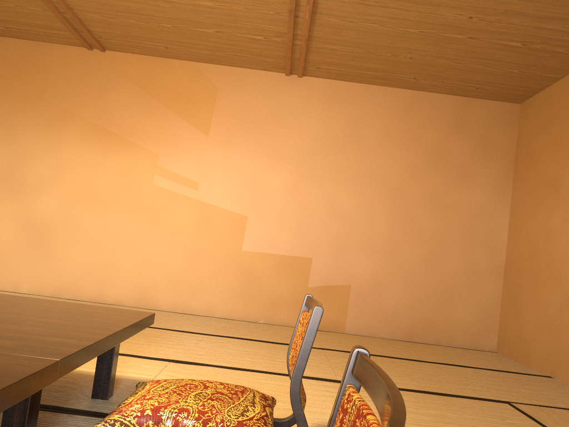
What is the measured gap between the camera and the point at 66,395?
2057 mm

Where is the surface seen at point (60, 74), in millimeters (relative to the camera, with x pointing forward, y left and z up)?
(4933, 2245, 1492)

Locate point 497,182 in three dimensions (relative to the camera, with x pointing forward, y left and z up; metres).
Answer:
(4.94, -2.13, 0.41)

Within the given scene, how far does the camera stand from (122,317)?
2003 millimetres

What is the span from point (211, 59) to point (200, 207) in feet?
4.77

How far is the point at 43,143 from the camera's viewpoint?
4.89m

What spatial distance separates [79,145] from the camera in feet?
16.1

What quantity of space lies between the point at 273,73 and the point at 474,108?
2.06m

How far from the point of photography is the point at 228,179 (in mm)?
4898

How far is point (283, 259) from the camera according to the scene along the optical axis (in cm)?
486

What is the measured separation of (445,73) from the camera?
4462 mm

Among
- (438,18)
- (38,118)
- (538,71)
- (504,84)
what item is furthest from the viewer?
(38,118)

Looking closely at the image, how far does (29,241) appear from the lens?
483 cm

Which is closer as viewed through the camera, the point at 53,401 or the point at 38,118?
the point at 53,401

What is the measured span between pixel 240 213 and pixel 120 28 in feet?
6.54

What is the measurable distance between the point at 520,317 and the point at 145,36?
13.9 ft

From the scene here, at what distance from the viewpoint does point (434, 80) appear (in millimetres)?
4674

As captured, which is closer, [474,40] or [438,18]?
[438,18]

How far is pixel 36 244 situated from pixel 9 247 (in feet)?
0.85

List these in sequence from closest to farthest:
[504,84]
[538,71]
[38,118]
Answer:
[538,71], [504,84], [38,118]

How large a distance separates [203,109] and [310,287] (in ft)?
6.79

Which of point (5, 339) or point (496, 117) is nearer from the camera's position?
point (5, 339)

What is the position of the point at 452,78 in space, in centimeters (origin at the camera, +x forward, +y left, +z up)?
(457, -155, 134)
